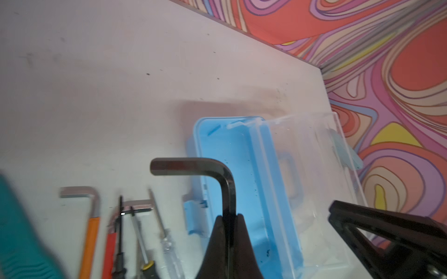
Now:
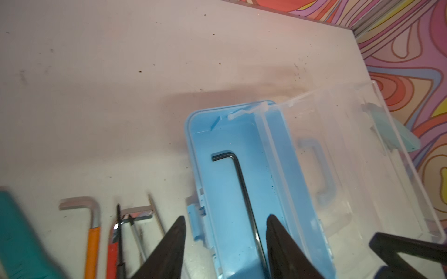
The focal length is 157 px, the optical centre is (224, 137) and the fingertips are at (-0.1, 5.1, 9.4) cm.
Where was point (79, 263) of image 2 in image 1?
[75, 252]
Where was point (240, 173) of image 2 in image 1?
[229, 176]
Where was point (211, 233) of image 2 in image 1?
[212, 223]
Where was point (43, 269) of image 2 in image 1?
[38, 256]
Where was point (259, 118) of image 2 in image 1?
[254, 131]
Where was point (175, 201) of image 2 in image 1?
[172, 197]
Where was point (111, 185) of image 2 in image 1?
[113, 177]
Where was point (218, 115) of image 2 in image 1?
[219, 124]
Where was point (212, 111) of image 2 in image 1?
[216, 120]
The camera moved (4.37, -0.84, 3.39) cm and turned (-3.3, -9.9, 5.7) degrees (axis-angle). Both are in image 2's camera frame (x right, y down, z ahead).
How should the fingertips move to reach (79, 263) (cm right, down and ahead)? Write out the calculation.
Same point in image 1: (75, 252)
Lens distortion: small
Without the rotation = (75, 252) rotated by (3.3, 9.9, -5.7) degrees = (133, 237)
Disparity in x = 133 - 79 = 54 px
Pixels from centre = 133 - 224 = -91 px
Depth = (focal length * move right - pixels from centre * move ahead) / disparity = (157 * 4.37 - (-91) * 3.39) / 54 = (686.09 - (-308.49)) / 54 = 994.58 / 54 = 18.4 cm
Right of the camera ~ -17.2 cm
Down from the camera ~ 13.9 cm
From the fingertips = (right, down, depth) - fingertips = (-17.2, 13.9, 18.4) - (-0.1, 5.1, 9.4) = (-17.1, 8.8, 9.0) cm
Would the fingertips close on that exact spot? no
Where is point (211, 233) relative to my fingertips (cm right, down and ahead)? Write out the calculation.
Same point in image 1: (212, 223)
Lens distortion: small
Without the rotation = (212, 223) rotated by (3.3, 9.9, -5.7) degrees = (247, 211)
Disparity in x = 247 - 211 = 36 px
Pixels from centre = 247 - 224 = 23 px
Depth = (focal length * move right - pixels from centre * move ahead) / disparity = (157 * 4.37 - 23 * 3.39) / 36 = (686.09 - 77.97) / 36 = 608.12 / 36 = 16.9 cm
Right of the camera ~ -1.5 cm
Down from the camera ~ 9.8 cm
From the fingertips = (right, down, depth) - fingertips = (-1.5, 9.8, 16.9) - (-0.1, 5.1, 9.4) = (-1.4, 4.7, 7.5) cm
Would the fingertips close on that exact spot? no
